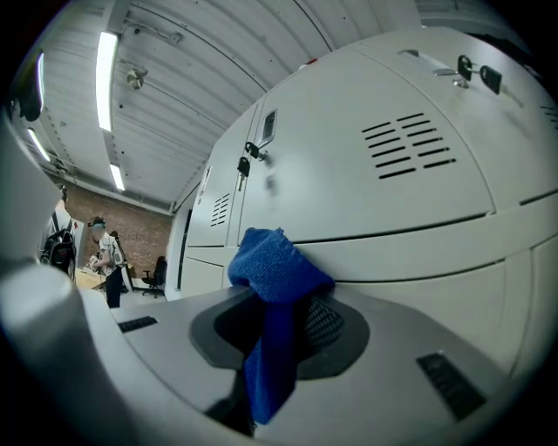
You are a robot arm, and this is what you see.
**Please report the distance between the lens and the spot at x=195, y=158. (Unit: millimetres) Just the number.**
2064

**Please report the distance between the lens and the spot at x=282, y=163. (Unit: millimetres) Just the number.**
167

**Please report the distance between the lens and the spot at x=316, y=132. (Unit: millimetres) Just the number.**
141

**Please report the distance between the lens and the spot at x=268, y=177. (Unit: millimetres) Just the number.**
177

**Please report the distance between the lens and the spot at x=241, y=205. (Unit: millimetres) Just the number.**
204

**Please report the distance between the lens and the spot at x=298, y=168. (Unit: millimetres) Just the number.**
145

